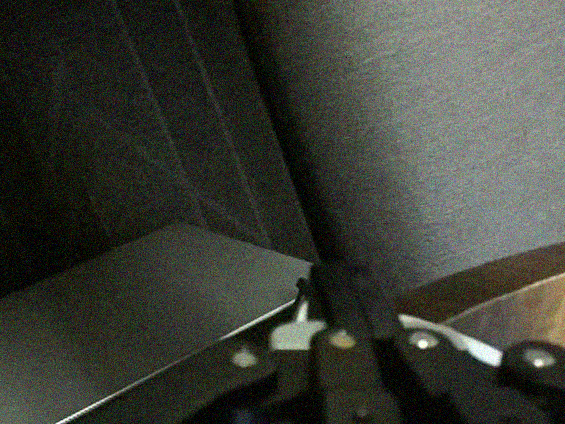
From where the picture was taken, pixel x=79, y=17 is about 1.05 metres away.
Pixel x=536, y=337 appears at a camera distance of 0.20 metres.
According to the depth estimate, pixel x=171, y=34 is 1.12 metres from the camera.
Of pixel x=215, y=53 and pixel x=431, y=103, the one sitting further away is pixel x=215, y=53.
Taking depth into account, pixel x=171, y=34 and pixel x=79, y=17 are 0.15 metres apart.
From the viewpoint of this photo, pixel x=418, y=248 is 1.07 metres away.
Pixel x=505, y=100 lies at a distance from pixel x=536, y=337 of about 0.87 metres.
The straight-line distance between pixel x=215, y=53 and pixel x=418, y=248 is 0.46 metres.
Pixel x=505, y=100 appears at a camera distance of 1.01 metres.
